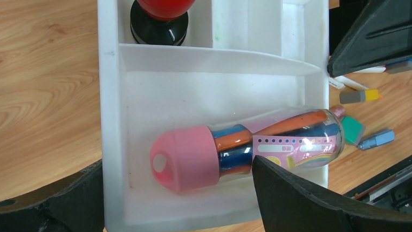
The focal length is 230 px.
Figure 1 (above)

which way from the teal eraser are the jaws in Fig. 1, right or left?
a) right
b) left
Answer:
b) left
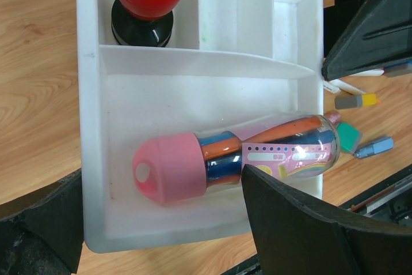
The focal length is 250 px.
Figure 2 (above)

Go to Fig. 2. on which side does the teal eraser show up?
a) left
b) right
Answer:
b) right
